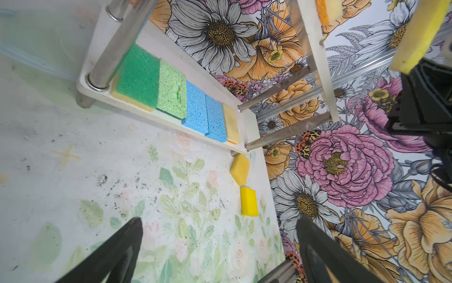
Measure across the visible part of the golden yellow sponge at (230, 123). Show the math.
Physical span ≈ 11.7 cm
Opposite edges: (228, 106), (234, 143)
Span in the image = √((234 − 228)² + (143 − 106)²) = 37 px
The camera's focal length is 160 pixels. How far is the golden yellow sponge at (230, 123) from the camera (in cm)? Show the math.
Depth = focal length × physical span ÷ span in the image = 160 × 11.7 ÷ 37 = 50.6 cm
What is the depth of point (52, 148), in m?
0.229
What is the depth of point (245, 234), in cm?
52.0
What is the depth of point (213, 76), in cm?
73.9
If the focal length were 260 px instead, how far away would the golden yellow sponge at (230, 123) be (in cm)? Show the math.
Depth = focal length × physical span ÷ span in the image = 260 × 11.7 ÷ 37 = 82.2 cm
